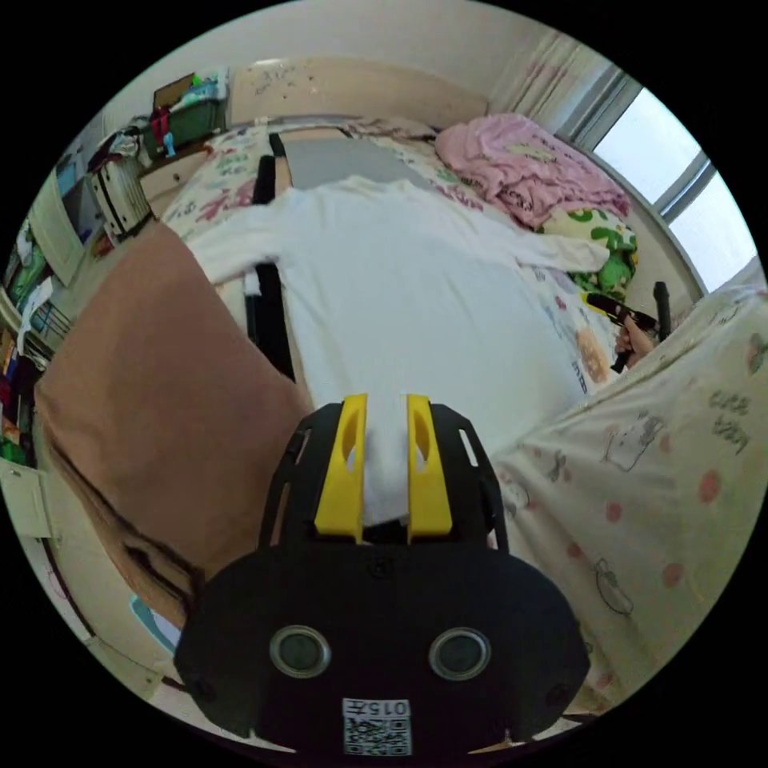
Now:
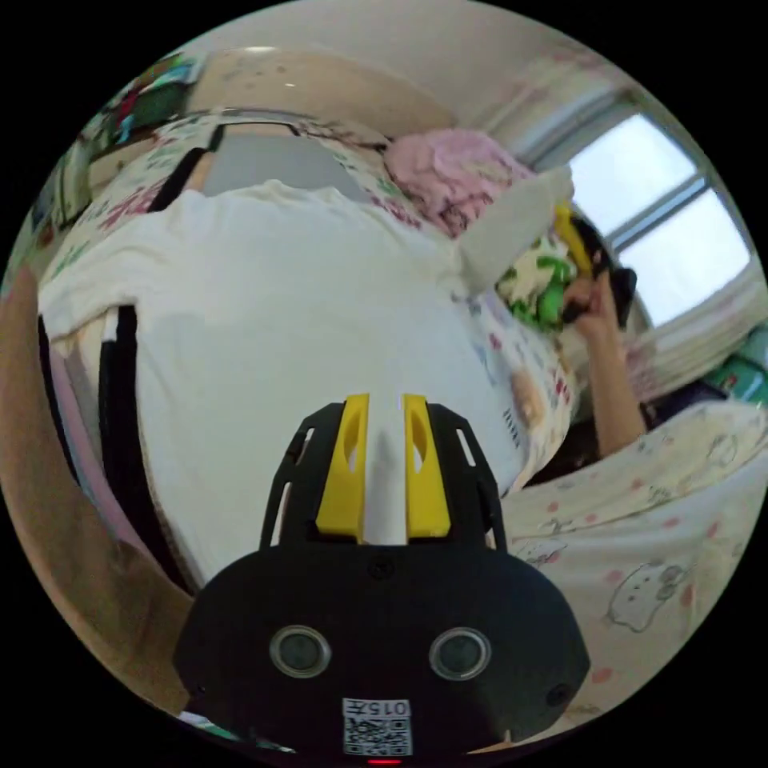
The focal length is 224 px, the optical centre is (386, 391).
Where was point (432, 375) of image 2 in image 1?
[511, 324]
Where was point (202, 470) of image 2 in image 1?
[350, 377]
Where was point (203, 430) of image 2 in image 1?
[350, 350]
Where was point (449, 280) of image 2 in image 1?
[514, 253]
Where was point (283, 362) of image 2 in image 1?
[404, 307]
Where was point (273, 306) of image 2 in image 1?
[388, 270]
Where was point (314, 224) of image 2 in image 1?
[400, 211]
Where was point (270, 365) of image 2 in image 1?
[395, 309]
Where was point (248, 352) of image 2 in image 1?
[377, 300]
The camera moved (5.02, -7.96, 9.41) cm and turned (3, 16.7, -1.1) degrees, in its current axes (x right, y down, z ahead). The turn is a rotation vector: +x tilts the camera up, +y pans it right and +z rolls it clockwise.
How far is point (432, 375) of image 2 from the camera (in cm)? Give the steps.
Match in image 1: (511, 324)
Lens distortion: too large to triangulate
Estimated depth ~ 35.8 cm
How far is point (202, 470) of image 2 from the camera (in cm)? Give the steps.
Match in image 1: (350, 377)
Lens distortion: too large to triangulate
Estimated depth ~ 16.2 cm
